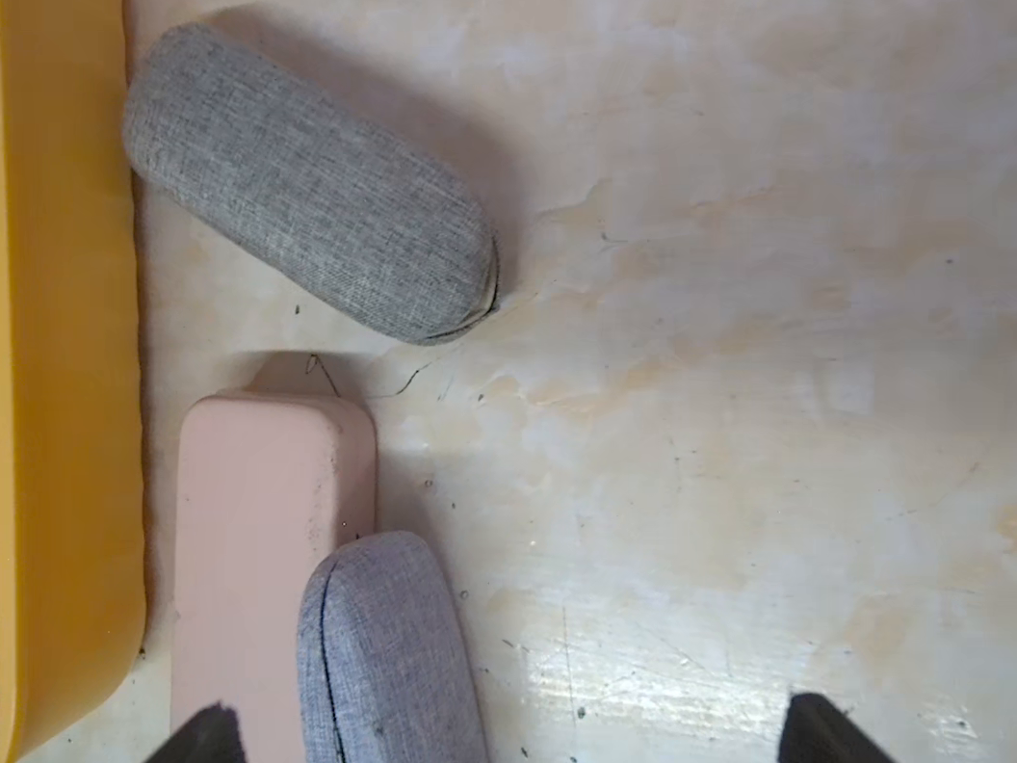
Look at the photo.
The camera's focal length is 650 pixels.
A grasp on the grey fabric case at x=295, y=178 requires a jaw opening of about 5.5 cm.
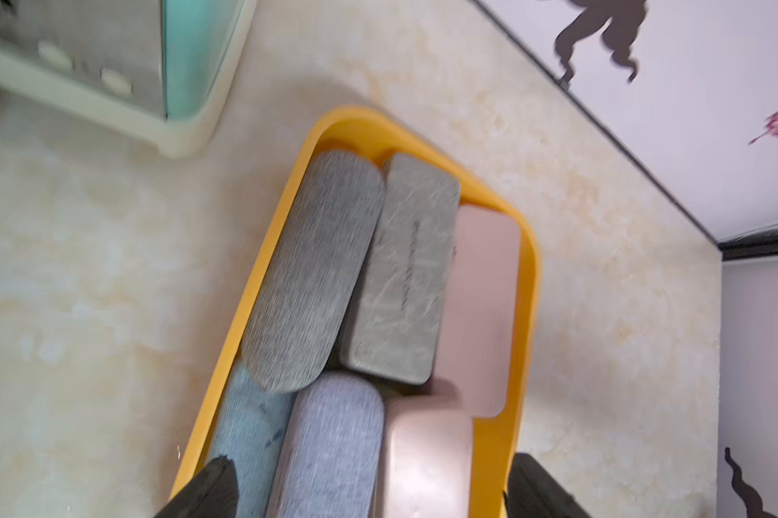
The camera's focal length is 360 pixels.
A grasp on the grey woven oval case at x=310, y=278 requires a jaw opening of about 5.4 cm.
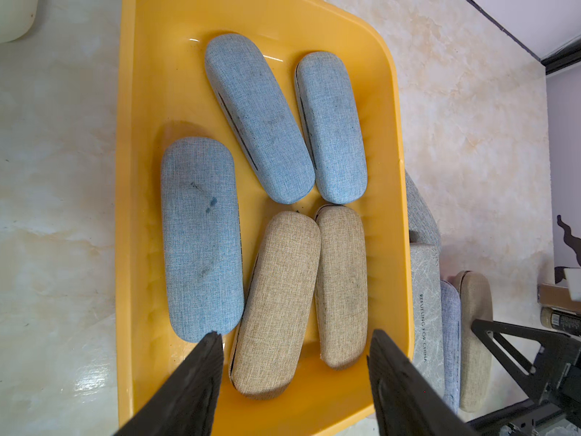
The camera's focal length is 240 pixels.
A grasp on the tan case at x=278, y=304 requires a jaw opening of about 5.9 cm.
